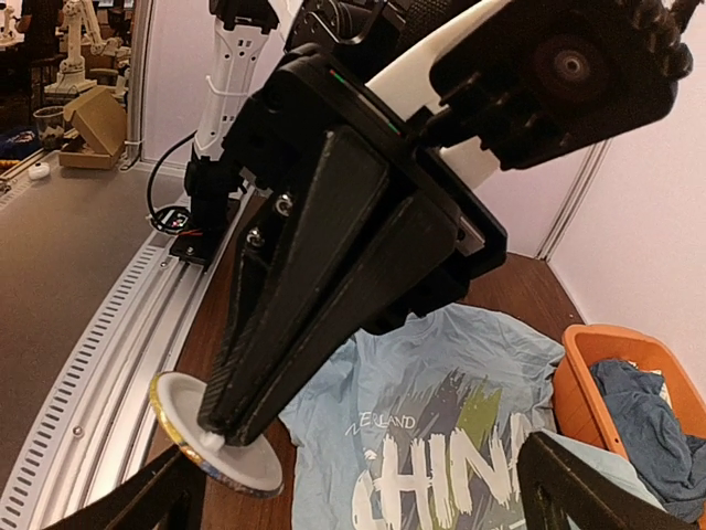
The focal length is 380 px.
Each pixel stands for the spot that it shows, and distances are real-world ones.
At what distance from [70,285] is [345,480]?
42.8cm

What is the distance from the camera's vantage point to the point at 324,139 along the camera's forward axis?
0.091 m

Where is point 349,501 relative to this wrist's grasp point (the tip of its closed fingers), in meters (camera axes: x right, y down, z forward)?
(-0.010, 0.171, 0.212)

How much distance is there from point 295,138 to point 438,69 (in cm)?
4.7

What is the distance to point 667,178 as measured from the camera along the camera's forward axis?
53.9 cm

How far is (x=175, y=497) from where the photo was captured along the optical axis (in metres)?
0.073

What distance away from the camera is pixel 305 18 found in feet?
0.651

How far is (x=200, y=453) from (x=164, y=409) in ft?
0.042

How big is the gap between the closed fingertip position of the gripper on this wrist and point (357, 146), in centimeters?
8.4

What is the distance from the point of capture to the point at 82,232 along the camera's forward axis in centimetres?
49.2

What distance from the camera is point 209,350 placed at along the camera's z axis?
1.334ft

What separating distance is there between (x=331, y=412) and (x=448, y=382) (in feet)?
0.542

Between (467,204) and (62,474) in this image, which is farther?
(62,474)

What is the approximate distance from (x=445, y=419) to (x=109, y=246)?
1.746 feet

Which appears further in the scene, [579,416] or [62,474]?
[579,416]

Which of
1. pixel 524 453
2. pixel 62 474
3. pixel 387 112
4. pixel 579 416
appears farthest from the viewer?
pixel 579 416

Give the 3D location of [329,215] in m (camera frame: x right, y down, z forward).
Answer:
(-0.007, -0.011, 0.086)

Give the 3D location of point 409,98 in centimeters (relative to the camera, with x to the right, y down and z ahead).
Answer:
(1.6, -5.1, 11.0)

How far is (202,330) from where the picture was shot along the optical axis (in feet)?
1.397

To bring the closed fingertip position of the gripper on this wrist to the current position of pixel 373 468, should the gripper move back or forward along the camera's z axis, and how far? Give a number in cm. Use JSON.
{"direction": "forward", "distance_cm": 22.6}

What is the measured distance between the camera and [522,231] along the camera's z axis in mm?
866

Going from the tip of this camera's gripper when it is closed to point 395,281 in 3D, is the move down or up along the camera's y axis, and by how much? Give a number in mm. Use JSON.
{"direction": "up", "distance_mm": 50}

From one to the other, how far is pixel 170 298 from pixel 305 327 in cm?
44.4

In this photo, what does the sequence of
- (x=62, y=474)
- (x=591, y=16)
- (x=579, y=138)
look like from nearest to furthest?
(x=591, y=16) < (x=579, y=138) < (x=62, y=474)

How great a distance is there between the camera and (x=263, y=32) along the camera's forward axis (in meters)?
0.382

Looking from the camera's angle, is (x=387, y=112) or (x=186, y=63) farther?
(x=186, y=63)

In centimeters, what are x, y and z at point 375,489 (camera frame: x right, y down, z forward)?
(1.6, 21.1, 30.4)
